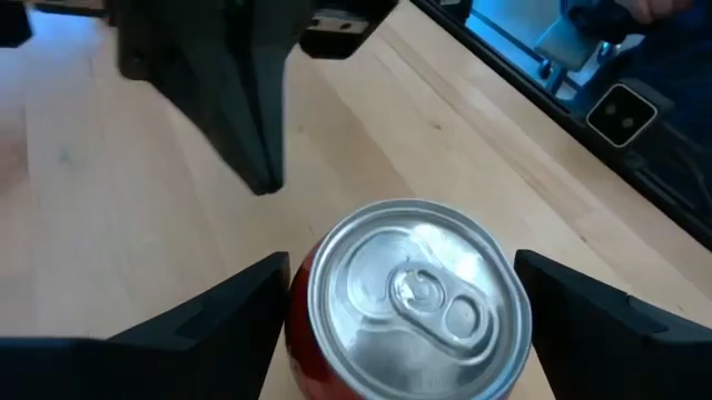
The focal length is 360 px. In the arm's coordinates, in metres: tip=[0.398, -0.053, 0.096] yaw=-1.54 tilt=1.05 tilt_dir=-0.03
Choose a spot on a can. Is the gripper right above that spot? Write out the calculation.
Can: pixel (408, 323)
Going straight down, the gripper lands at: (392, 266)
Gap right in the image ≈ -0.001 m
Gap up in the image ≈ -0.024 m
Image right, in the arm's axes = (cos(yaw), sin(yaw)) = (cos(-1.54), sin(-1.54)) = (0.031, -1.000)
Image up, in the arm's axes = (-sin(yaw), cos(yaw)) = (1.000, 0.031)
Move = gap right × image right + gap up × image up = -0.001 × (0.031, -1.000) + (-0.024) × (1.000, 0.031) = (-0.024, 0.000) m
New position = tip + move = (0.398, -0.053) + (-0.024, 0.000) = (0.374, -0.053) m
Distance to move = √((-0.024)² + 0.000²) = 0.024 m
Lined up (within 0.02 m)? 0.024 ≥ 0.02, so no
